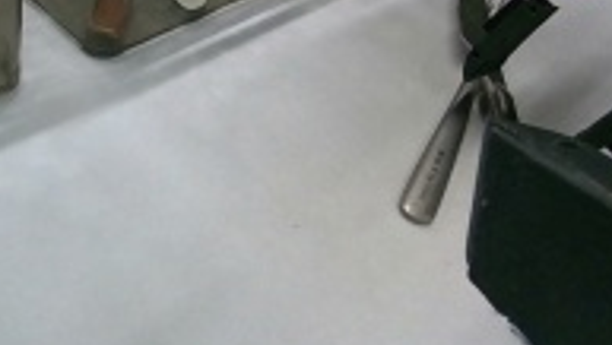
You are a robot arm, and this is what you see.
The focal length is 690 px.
How far off is the spot at pixel (217,197) from whoever took this picture in mm? A rough figure will do. Say it as you would aloud.
two hundred forty-one millimetres
which one is more distant the spot at pixel (531,219) or the spot at pixel (566,125)
the spot at pixel (566,125)
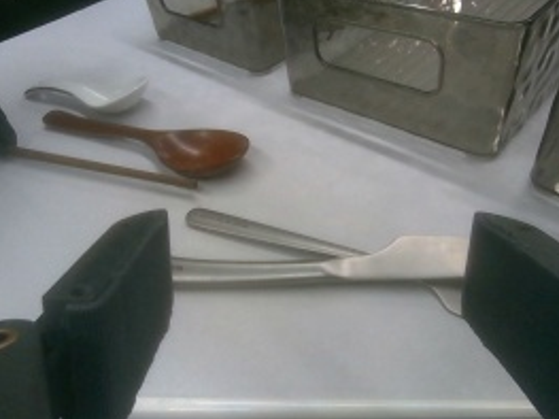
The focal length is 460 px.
How far off is the spot at pixel (521,279) from whoever took this picture in mm? A rough figure will do. Say it as you would aloud.
eighty-four millimetres
which one is more distant the spot at pixel (234,101) or the silver table knife near (400,256)
the spot at pixel (234,101)
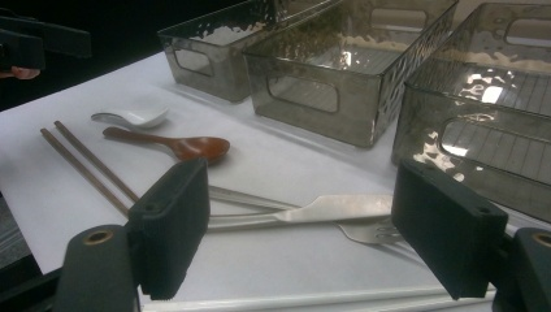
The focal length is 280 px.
How far off is the knife near (312,212) from whoever took this picture in mm? A rough figure will do. Say it as you would aloud.
two hundred thirteen millimetres
which one is more distant the spot at pixel (98,183) or the spot at pixel (434,243)
the spot at pixel (98,183)
